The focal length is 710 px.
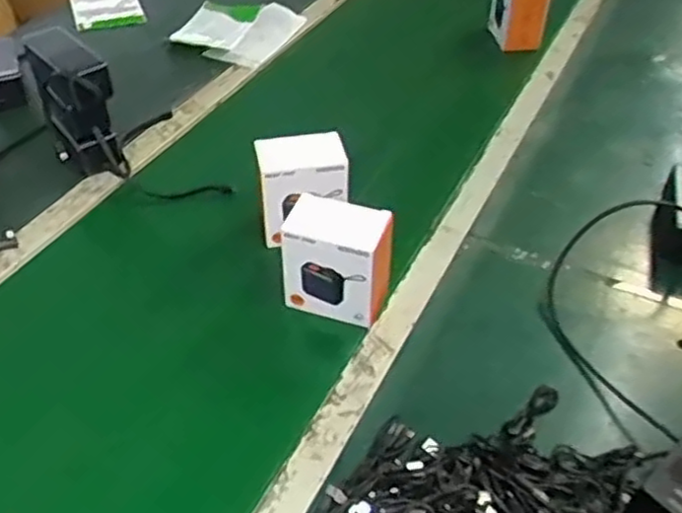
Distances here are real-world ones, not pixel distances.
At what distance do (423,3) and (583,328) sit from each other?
629 millimetres

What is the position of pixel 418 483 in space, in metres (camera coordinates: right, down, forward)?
(0.061, 0.180, 0.564)

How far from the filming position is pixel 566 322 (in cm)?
75.6

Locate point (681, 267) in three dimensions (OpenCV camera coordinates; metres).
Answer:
(0.383, 0.013, 0.800)

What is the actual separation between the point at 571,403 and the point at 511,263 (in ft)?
0.599

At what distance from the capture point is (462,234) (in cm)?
84.0

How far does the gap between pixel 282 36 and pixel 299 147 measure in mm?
510

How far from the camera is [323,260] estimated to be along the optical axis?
0.709 meters

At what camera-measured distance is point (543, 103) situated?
3.377 feet

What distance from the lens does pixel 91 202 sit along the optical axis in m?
0.890

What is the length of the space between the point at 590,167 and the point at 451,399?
455mm

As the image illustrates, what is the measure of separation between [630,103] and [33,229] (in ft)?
2.703

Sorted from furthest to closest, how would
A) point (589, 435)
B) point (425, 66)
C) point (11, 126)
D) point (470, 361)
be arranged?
point (425, 66) → point (11, 126) → point (470, 361) → point (589, 435)

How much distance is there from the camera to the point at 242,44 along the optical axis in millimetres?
1215

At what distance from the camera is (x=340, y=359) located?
0.777 m

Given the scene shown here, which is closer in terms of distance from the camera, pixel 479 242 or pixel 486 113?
pixel 479 242

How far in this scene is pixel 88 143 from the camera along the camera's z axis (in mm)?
890

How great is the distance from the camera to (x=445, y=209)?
2.892ft

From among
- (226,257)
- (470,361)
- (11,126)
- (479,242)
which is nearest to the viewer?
(470,361)

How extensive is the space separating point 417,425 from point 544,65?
0.745 m

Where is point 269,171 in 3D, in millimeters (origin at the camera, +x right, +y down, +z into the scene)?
(-78, -93, 774)

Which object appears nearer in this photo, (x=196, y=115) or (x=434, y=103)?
(x=196, y=115)

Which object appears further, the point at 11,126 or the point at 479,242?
the point at 11,126
